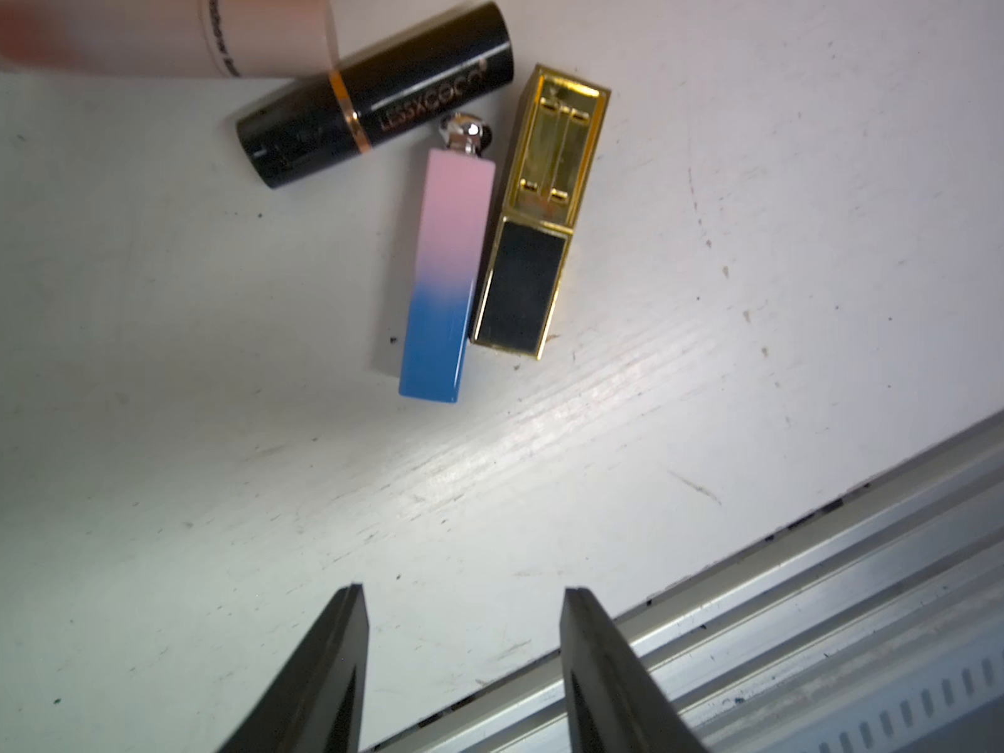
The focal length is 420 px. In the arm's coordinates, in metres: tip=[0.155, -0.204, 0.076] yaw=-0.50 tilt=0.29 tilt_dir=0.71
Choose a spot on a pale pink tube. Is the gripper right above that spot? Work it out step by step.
Pale pink tube: at (112, 37)
Where the gripper would land: (460, 475)
Gap right in the image ≈ -0.092 m
Gap up in the image ≈ 0.126 m
Image right, in the arm's axes = (cos(yaw), sin(yaw)) = (cos(-0.50), sin(-0.50)) = (0.878, -0.479)
Image up, in the arm's axes = (-sin(yaw), cos(yaw)) = (0.479, 0.878)
Move = gap right * image right + gap up * image up = -0.092 * (0.878, -0.479) + 0.126 * (0.479, 0.878) = (-0.020, 0.155) m
Target = tip + move = (0.155, -0.204) + (-0.020, 0.155) = (0.135, -0.049) m
Distance to move = sqrt((-0.020)^2 + 0.155^2) = 0.156 m
Lined up (within 0.02 m)? 0.156 >= 0.02, so no
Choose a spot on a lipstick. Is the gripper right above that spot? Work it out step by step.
Lipstick: at (371, 100)
Where the gripper would land: (460, 475)
Gap right in the image ≈ -0.025 m
Gap up in the image ≈ 0.113 m
Image right, in the arm's axes = (cos(yaw), sin(yaw)) = (cos(-0.50), sin(-0.50)) = (0.878, -0.479)
Image up, in the arm's axes = (-sin(yaw), cos(yaw)) = (0.479, 0.878)
Move = gap right * image right + gap up * image up = -0.025 * (0.878, -0.479) + 0.113 * (0.479, 0.878) = (0.032, 0.111) m
Target = tip + move = (0.155, -0.204) + (0.032, 0.111) = (0.187, -0.093) m
Distance to move = sqrt(0.032^2 + 0.111^2) = 0.116 m
Lined up (within 0.02 m)? 0.116 >= 0.02, so no
